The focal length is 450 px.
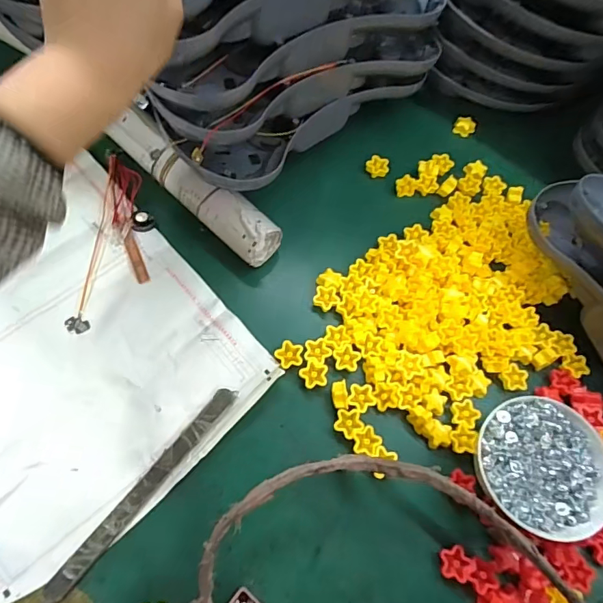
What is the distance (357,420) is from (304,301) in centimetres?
13.2

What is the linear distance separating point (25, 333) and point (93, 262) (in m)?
0.092

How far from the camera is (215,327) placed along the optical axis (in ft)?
1.452

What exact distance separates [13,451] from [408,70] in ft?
1.794

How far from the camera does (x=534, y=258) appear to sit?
50.2 cm

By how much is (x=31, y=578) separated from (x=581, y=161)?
2.230 ft

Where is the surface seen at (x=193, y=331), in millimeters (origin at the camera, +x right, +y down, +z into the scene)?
(-106, 30, 438)

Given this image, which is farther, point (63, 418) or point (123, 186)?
point (123, 186)

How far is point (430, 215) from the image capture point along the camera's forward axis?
20.59 inches

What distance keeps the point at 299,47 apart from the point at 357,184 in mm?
166

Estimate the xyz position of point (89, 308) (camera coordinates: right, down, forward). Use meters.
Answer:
(-0.208, 0.007, 0.440)

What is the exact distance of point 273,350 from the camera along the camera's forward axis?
43.5 centimetres

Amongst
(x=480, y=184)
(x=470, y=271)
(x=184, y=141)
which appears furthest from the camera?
(x=480, y=184)

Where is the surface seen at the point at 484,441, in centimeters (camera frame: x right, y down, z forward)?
(15.3, 11.7, 37.4)

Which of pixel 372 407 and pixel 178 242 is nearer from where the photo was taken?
pixel 372 407

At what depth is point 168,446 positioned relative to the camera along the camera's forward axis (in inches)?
15.65

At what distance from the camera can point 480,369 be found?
448 mm

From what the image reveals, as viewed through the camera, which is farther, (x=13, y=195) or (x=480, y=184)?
(x=480, y=184)

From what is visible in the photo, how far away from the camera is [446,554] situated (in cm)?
37.2

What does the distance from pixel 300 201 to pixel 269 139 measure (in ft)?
0.249

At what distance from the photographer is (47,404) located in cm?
39.7

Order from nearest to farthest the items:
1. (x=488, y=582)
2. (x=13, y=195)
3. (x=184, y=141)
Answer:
(x=13, y=195) < (x=488, y=582) < (x=184, y=141)

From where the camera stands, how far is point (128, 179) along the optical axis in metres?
0.485
